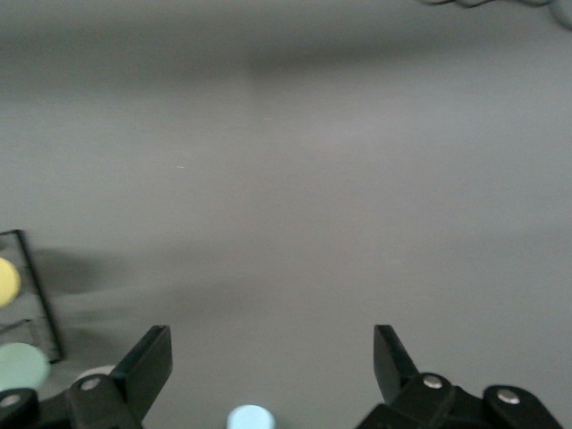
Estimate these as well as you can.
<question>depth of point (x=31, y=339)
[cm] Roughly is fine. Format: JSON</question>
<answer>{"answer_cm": 56}</answer>
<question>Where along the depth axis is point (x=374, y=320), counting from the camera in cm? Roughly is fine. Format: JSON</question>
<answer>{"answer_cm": 59}</answer>
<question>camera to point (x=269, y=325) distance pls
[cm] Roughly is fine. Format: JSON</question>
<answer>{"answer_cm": 58}</answer>
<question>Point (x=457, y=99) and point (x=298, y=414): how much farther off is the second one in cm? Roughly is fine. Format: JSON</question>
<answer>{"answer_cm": 9}</answer>
